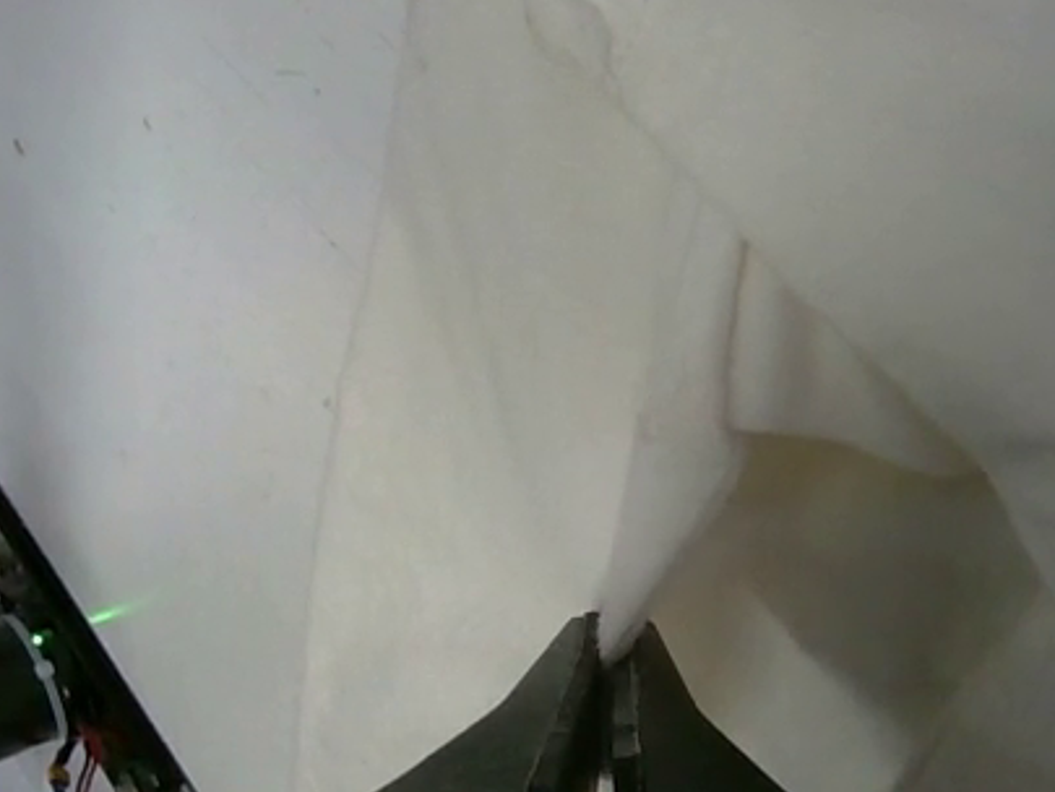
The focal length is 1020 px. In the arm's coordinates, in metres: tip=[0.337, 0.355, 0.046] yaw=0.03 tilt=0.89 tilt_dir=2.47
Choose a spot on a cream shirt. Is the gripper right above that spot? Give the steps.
Cream shirt: at (863, 517)
Going straight down, the gripper lands at: (718, 593)
Gap right in the image ≈ 0.027 m
Gap up in the image ≈ 0.019 m
Image right, in the arm's axes = (cos(yaw), sin(yaw)) = (cos(0.03), sin(0.03)) = (1.000, 0.030)
Image up, in the arm's axes = (-sin(yaw), cos(yaw)) = (-0.030, 1.000)
Move = gap right × image right + gap up × image up = 0.027 × (1.000, 0.030) + 0.019 × (-0.030, 1.000) = (0.026, 0.020) m
Goal = tip + move = (0.337, 0.355) + (0.026, 0.020) = (0.363, 0.375) m
Distance to move = √(0.026² + 0.020²) = 0.033 m
Lined up (within 0.02 m)? 0.033 ≥ 0.02, so no
